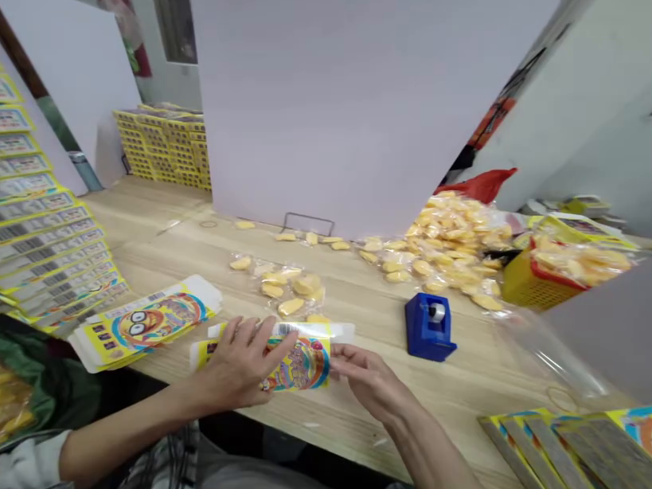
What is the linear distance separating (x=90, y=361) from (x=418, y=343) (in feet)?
1.73

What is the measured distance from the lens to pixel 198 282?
0.48 meters

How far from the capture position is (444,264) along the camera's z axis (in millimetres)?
706

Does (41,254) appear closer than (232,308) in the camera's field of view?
Yes

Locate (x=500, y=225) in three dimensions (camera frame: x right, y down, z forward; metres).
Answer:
(0.543, -0.073, 0.892)

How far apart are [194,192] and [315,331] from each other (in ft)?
2.80

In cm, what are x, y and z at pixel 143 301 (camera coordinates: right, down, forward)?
(-35.3, 14.4, 42.5)

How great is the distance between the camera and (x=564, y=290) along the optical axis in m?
0.58

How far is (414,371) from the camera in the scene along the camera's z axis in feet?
1.44

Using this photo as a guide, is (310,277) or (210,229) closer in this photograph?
(310,277)

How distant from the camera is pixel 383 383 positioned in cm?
26.9

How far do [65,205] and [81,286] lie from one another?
19.5cm

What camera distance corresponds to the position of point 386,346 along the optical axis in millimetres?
470

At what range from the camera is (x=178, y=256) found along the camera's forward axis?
22.93 inches

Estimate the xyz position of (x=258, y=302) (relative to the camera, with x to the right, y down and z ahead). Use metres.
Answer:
(-0.140, 0.158, 0.487)

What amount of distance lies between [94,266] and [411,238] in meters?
0.74

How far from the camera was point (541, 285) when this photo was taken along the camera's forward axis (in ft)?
2.00

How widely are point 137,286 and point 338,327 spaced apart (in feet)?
1.46

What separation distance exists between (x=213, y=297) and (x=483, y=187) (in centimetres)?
132.3

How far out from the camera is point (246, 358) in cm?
27.0

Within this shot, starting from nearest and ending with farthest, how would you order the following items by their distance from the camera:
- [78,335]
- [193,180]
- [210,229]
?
[78,335] < [210,229] < [193,180]

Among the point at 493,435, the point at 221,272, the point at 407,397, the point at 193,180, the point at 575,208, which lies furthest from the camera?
the point at 575,208

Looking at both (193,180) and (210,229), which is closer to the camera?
(210,229)
